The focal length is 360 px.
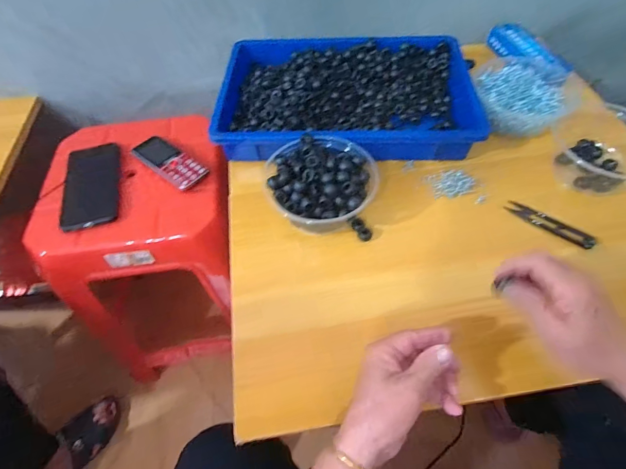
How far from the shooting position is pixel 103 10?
22.78 inches

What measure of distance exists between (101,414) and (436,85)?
0.944 m

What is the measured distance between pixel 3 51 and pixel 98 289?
0.483 meters

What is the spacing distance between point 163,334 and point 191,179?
477mm

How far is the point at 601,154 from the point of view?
501mm

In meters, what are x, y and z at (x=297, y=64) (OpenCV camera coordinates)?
(-0.024, -0.273, 0.584)

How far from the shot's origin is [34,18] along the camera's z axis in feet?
1.863

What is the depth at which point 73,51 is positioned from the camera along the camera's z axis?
2.012 feet

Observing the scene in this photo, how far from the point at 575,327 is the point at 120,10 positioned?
732 millimetres

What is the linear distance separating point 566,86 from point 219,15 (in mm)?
561

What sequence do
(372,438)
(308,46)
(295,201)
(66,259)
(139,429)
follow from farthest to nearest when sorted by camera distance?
(139,429), (308,46), (66,259), (295,201), (372,438)

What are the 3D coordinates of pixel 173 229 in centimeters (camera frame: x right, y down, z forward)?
(-20.1, -0.8, 52.3)

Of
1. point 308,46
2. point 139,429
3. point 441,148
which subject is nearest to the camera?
point 441,148

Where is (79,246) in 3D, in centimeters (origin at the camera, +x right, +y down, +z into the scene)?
(-33.1, 1.7, 51.6)

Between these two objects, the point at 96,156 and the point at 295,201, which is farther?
the point at 96,156

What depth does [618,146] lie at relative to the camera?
51.7 cm

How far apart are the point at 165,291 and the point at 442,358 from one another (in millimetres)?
708

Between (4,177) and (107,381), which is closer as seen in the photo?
(4,177)

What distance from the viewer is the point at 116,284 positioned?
2.735ft

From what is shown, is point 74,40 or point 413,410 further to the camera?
point 74,40

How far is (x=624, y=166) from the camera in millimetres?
498

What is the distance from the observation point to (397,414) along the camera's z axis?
0.935ft

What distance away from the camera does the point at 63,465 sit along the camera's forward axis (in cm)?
74.4
